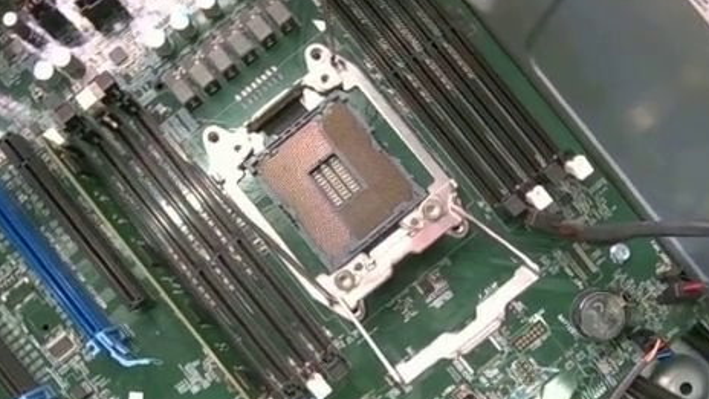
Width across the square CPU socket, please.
47 millimeters

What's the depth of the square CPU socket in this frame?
254 millimeters

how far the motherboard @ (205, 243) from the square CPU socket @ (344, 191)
62 millimeters

